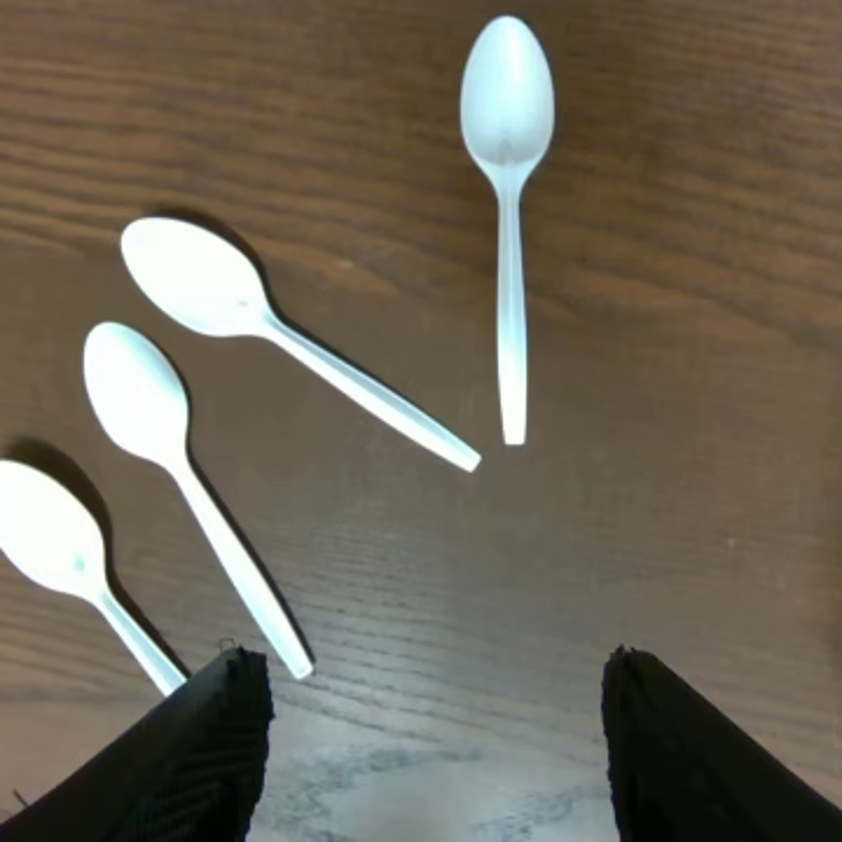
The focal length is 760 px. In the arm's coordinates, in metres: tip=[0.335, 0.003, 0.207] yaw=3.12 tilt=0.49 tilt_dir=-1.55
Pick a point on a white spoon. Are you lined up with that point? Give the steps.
White spoon: pixel (506, 78)
Where the gripper would land: (435, 522)
Error right in the image ≈ 0.027 m
Error up in the image ≈ 0.176 m
Image right, in the arm's axes = (cos(yaw), sin(yaw)) = (cos(3.12), sin(3.12)) = (-1.000, 0.022)
Image up, in the arm's axes = (-sin(yaw), cos(yaw)) = (-0.022, -1.000)
Move = error right × image right + error up × image up = 0.027 × (-1.000, 0.022) + 0.176 × (-0.022, -1.000) = (-0.031, -0.175) m
Target = tip + move = (0.335, 0.003) + (-0.031, -0.175) = (0.304, -0.172) m
Distance to move = √((-0.031)² + (-0.175)²) = 0.178 m
Lined up (within 0.02 m)? 0.178 ≥ 0.02, so no
